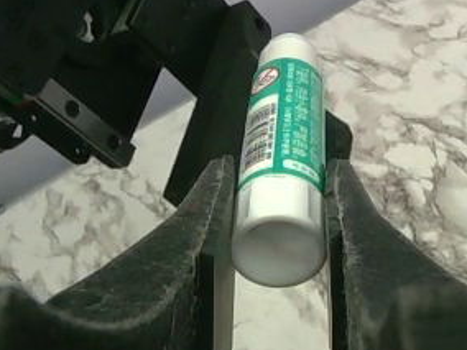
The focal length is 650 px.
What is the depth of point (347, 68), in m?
0.798
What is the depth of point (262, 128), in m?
0.145
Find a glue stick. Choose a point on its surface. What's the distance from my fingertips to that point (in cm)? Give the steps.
Where the fingertips would meet: pixel (290, 174), depth ≈ 14.9 cm
Glue stick: pixel (280, 225), depth ≈ 12.2 cm
Ahead = object depth − fingertip depth = 12.2 − 14.9 = -2.7 cm
Right of the fingertips ≈ -0.1 cm
Down from the fingertips ≈ 0.6 cm
Total distance = √(ahead² + right² + down²) = √((-2.7)² + (-0.1)² + 0.6²) = 2.8 cm
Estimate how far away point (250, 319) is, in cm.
56.5
